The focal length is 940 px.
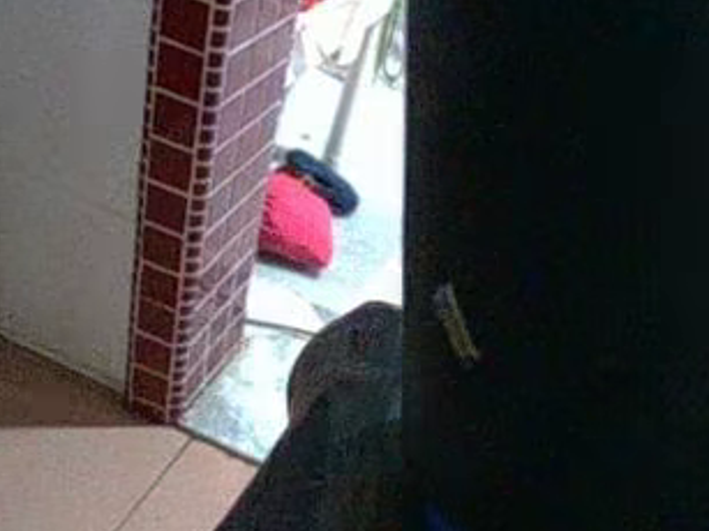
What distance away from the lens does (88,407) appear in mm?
1123

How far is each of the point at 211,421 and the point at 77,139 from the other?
1.197ft

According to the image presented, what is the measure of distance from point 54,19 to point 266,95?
213 mm

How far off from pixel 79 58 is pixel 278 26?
0.192 m

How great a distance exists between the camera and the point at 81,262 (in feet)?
3.502

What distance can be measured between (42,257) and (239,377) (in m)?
0.276

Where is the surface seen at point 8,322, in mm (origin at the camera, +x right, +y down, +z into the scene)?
(-414, 69, 1171)

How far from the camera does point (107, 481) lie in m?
1.045

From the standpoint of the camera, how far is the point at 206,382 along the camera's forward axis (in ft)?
3.814

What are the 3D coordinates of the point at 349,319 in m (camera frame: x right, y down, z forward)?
(0.000, 0.005, 0.089)

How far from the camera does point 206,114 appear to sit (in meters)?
0.892

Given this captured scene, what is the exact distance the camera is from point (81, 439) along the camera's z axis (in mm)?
1084

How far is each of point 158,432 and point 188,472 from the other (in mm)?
68

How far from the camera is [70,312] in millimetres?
1116

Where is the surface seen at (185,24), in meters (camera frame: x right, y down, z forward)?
(-0.146, -0.213, 0.853)

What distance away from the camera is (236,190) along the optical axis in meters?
1.022

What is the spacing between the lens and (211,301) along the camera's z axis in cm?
107.6
